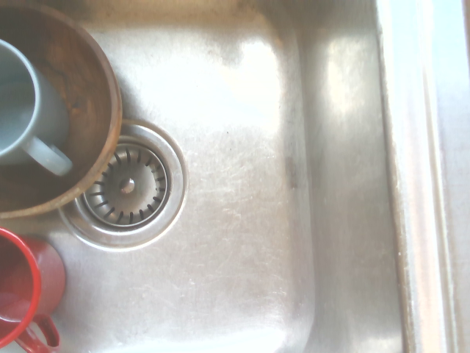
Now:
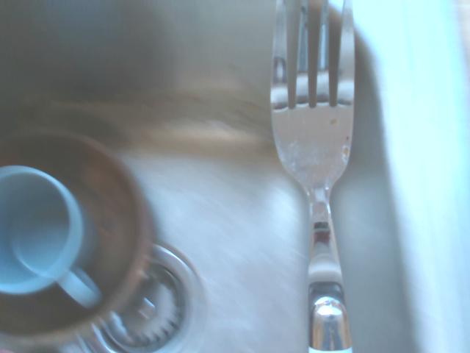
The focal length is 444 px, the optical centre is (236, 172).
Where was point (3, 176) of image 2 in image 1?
out of view
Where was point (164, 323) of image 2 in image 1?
[152, 192]
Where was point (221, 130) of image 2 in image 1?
out of view
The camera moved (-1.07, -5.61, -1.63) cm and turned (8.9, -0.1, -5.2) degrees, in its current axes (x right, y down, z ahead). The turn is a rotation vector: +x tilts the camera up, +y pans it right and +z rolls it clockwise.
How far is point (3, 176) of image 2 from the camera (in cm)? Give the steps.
Match in image 1: out of view, so can't triangulate
Depth ≈ 31.6 cm
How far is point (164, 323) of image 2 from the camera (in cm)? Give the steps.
Match in image 1: (152, 192)
Lens distortion: small
Without the rotation = (152, 192) rotated by (-8.9, 0.1, 5.2) degrees = (147, 254)
Parallax in y = 254 - 323 = -69 px
Pixels from centre = 254 - 172 = 82 px
Depth = (focal length × move down - pixels from centre × move ahead) / parallax = (444 × (-5.61) - 82 × (-1.63)) / (-69) = (-2490.84 - (-133.66)) / (-69) = -2357.18 / (-69) = 34.2 cm
